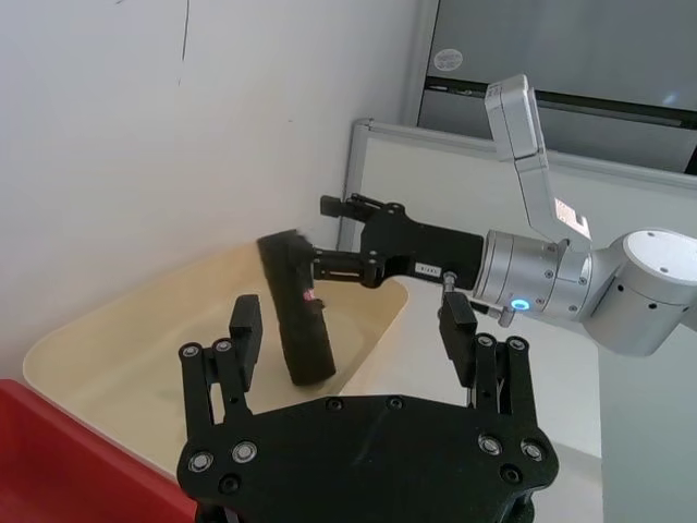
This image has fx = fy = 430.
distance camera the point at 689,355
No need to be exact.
Roughly 71 centimetres.

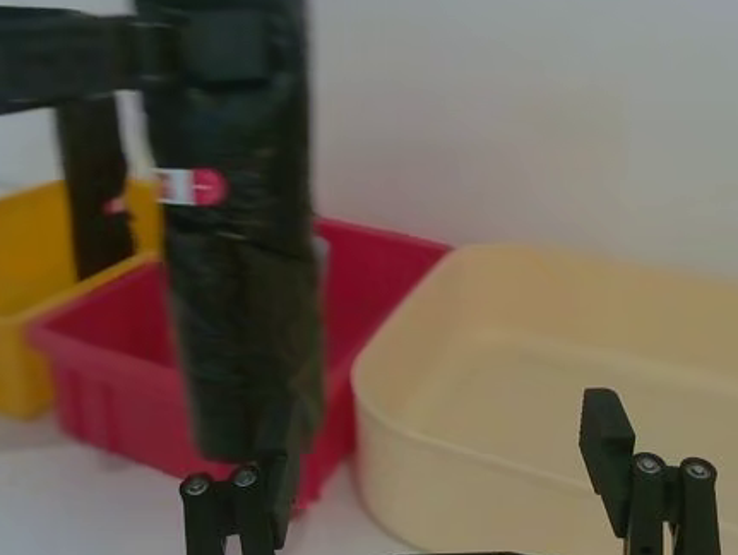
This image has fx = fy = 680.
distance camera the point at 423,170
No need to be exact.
Roughly 55 centimetres.

